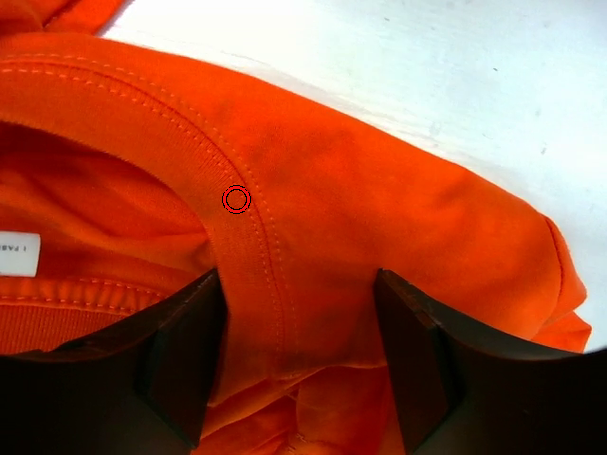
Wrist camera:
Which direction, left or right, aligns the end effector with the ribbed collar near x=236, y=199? left
